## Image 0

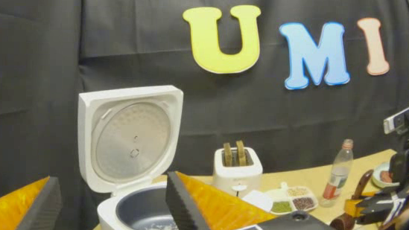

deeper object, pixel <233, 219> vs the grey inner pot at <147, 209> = grey inner pot at <147, 209>
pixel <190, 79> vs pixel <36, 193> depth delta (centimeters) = 91.0
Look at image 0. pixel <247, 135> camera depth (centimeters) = 103.1
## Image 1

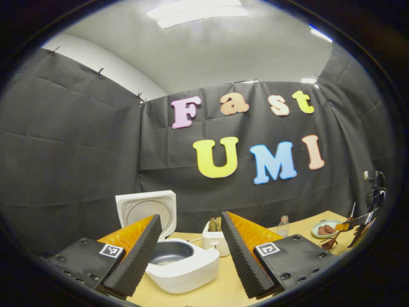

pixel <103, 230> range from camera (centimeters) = 58.7
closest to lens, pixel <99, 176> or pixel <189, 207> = pixel <99, 176>
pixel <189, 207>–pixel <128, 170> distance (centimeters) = 62.0
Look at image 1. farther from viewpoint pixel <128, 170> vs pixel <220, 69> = pixel <220, 69>
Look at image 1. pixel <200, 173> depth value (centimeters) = 100.7
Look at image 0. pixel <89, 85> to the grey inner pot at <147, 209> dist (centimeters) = 77.7
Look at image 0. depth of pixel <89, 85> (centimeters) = 103.2
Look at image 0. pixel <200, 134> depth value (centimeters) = 103.8
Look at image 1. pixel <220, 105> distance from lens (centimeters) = 114.8
